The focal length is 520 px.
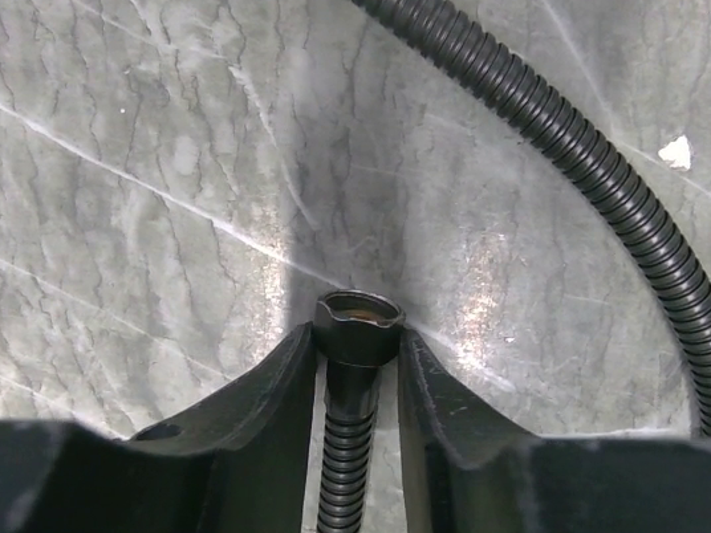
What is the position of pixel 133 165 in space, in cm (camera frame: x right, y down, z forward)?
(-6.0, -2.7, 14.3)

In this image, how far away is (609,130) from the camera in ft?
0.45

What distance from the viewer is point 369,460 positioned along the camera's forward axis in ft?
0.52

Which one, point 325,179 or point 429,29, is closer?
point 429,29

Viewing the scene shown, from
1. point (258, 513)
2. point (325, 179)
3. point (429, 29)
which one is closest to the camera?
point (258, 513)

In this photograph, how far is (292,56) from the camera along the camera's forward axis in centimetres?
13.5

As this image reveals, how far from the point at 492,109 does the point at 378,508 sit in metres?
0.13

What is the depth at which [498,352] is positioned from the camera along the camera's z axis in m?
0.15

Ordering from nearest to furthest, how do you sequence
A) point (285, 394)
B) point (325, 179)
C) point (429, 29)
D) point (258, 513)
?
point (258, 513) < point (285, 394) < point (429, 29) < point (325, 179)

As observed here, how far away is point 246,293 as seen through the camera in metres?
0.15

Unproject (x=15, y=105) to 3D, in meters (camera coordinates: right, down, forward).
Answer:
(-0.089, -0.042, 0.140)

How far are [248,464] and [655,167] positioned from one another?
131 millimetres

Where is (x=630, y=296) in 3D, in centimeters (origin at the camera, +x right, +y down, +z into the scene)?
(8.1, 0.9, 14.8)

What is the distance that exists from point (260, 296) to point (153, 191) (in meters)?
0.04

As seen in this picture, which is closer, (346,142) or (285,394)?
(285,394)

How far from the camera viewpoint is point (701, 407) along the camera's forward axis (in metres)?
0.15

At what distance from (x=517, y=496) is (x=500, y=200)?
0.12 m

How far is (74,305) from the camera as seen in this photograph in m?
0.15

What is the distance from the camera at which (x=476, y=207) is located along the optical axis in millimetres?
143

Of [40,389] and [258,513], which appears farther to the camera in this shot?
[40,389]

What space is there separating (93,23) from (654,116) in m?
0.15

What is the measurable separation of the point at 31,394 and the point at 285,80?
0.12m

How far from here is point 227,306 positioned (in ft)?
0.50
